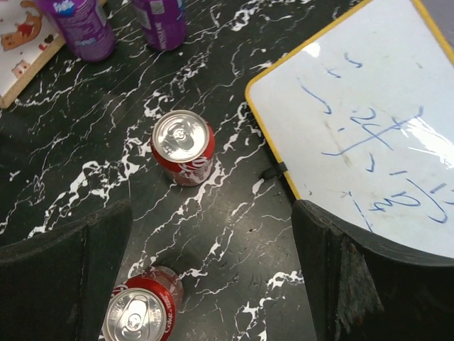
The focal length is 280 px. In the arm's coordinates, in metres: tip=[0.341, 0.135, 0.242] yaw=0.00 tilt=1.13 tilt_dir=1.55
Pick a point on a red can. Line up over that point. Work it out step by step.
Red can: pixel (181, 142)
Where the gripper would land: (208, 227)
Error right in the picture ≈ -0.028 m
Error up in the picture ≈ 0.074 m
Picture right, in the arm's axes = (cos(yaw), sin(yaw)) = (cos(0.00), sin(0.00)) = (1.000, 0.000)
Picture up, in the arm's axes = (-sin(yaw), cos(yaw)) = (0.000, 1.000)
Move = error right * picture right + error up * picture up = -0.028 * (1.000, 0.000) + 0.074 * (0.000, 1.000) = (-0.028, 0.074) m
New position = tip + move = (0.341, 0.135) + (-0.028, 0.074) = (0.313, 0.209) m
Length of the move = sqrt((-0.028)^2 + 0.074^2) = 0.079 m
Lined up before moving (within 0.02 m)? 0.079 >= 0.02, so no
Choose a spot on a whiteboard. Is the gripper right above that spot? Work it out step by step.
Whiteboard: pixel (353, 109)
Where the gripper would land: (208, 227)
Error right in the picture ≈ 0.164 m
Error up in the picture ≈ 0.128 m
Picture right, in the arm's axes = (cos(yaw), sin(yaw)) = (cos(0.00), sin(0.00)) = (1.000, 0.000)
Picture up, in the arm's axes = (-sin(yaw), cos(yaw)) = (0.000, 1.000)
Move = error right * picture right + error up * picture up = 0.164 * (1.000, 0.000) + 0.128 * (0.000, 1.000) = (0.164, 0.128) m
New position = tip + move = (0.341, 0.135) + (0.164, 0.128) = (0.505, 0.263) m
Length of the move = sqrt(0.164^2 + 0.128^2) = 0.208 m
Lined up (within 0.02 m)? 0.208 >= 0.02, so no
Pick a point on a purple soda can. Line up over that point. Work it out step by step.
Purple soda can: pixel (161, 18)
Where the gripper would land: (208, 227)
Error right in the picture ≈ -0.063 m
Error up in the picture ≈ 0.249 m
Picture right, in the arm's axes = (cos(yaw), sin(yaw)) = (cos(0.00), sin(0.00)) = (1.000, 0.000)
Picture up, in the arm's axes = (-sin(yaw), cos(yaw)) = (0.000, 1.000)
Move = error right * picture right + error up * picture up = -0.063 * (1.000, 0.000) + 0.249 * (0.000, 1.000) = (-0.063, 0.249) m
New position = tip + move = (0.341, 0.135) + (-0.063, 0.249) = (0.278, 0.384) m
Length of the move = sqrt((-0.063)^2 + 0.249^2) = 0.257 m
Lined up before moving (within 0.02 m)? 0.257 >= 0.02, so no
